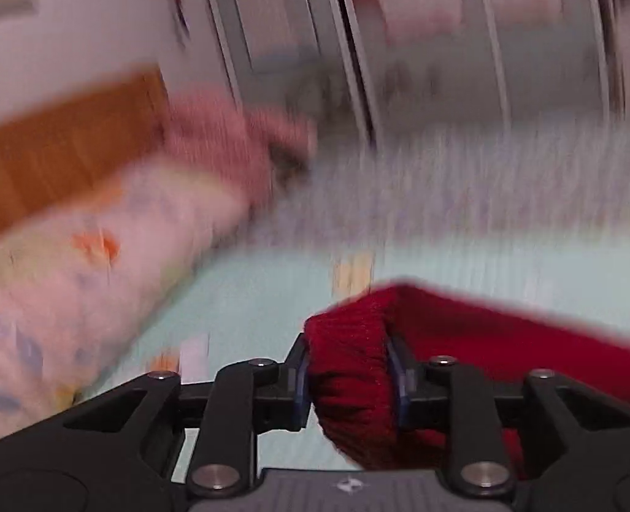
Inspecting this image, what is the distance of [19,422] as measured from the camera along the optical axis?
1.756 feet

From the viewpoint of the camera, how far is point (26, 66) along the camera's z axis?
120.7cm

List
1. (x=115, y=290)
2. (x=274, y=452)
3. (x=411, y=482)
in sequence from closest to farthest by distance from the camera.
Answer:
(x=411, y=482)
(x=274, y=452)
(x=115, y=290)

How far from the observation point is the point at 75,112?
1.281 meters

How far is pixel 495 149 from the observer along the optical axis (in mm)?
1157

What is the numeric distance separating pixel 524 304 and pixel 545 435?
22.71 inches

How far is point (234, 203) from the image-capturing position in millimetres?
1104

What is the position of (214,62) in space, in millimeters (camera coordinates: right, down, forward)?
(-544, -1012, 2225)

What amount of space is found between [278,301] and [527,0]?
184.9cm

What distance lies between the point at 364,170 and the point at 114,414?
48.89 inches

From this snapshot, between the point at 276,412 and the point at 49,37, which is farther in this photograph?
the point at 49,37

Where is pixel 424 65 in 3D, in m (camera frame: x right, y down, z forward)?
(0.519, -0.921, 2.034)

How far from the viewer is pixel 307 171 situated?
4.620 ft

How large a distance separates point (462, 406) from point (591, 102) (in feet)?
7.464

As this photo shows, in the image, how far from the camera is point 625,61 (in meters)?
1.625

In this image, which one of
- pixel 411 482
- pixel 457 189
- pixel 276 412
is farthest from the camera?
pixel 457 189

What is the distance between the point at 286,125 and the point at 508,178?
671 mm

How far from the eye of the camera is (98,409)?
8.4 cm

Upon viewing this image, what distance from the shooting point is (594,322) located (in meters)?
0.511

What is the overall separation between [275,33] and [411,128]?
882mm

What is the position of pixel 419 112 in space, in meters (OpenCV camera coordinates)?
(0.517, -0.713, 2.159)

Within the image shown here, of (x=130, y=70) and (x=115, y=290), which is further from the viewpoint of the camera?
(x=130, y=70)

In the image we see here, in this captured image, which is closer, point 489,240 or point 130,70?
point 489,240
